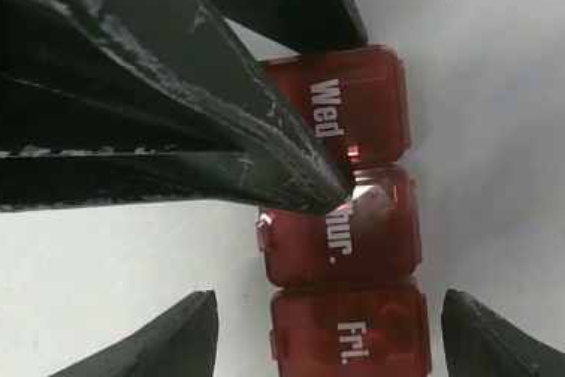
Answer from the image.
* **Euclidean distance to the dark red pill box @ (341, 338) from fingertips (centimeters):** 1
